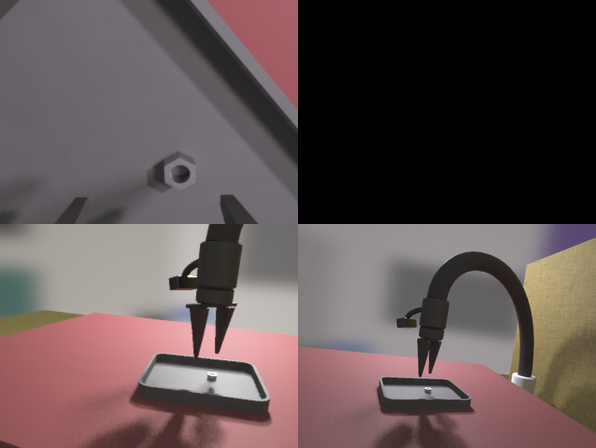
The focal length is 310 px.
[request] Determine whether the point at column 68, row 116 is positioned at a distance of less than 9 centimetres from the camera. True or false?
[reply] false
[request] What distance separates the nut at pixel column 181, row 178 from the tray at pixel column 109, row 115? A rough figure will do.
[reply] ~5 centimetres
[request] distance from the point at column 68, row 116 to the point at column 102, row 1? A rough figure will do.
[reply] ~6 centimetres
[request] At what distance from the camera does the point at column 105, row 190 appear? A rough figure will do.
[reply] ~18 centimetres
